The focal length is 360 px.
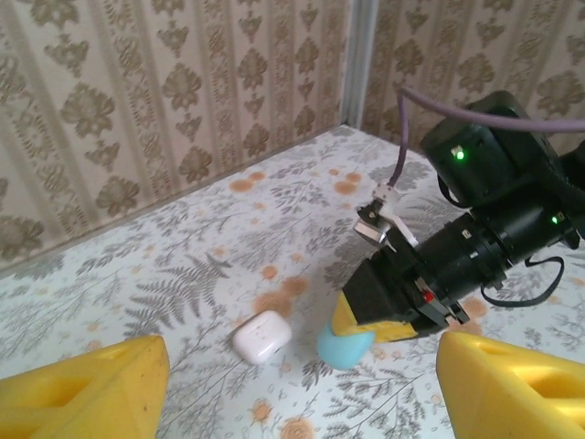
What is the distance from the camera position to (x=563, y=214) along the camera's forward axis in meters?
0.256

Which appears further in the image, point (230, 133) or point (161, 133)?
point (230, 133)

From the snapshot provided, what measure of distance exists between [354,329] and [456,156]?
0.164 meters

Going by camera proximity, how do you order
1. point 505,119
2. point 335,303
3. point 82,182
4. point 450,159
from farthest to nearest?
point 82,182
point 335,303
point 450,159
point 505,119

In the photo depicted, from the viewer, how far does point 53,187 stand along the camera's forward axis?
48.0cm

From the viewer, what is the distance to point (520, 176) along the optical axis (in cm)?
24.9

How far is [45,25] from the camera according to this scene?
40.0 cm

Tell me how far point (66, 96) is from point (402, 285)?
458mm

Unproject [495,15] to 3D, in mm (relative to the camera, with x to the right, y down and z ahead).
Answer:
(337, -344, 592)

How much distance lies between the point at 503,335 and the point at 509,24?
1.659 ft

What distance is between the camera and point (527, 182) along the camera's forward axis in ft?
0.829

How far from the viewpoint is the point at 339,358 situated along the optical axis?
12.36 inches

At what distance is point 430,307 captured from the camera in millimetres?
277

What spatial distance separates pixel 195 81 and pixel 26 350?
1.388ft

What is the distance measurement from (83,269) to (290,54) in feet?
1.680

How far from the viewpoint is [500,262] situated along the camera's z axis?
0.882 feet

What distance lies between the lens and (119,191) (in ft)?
1.811

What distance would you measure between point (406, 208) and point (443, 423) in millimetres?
334

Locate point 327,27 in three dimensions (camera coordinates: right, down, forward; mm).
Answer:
(65, -388, 715)

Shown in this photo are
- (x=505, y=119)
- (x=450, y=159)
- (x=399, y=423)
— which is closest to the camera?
(x=505, y=119)

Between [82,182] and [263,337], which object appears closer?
[263,337]

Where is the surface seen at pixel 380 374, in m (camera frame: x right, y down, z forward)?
(0.086, 0.156, 0.359)

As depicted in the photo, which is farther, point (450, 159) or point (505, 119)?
point (450, 159)
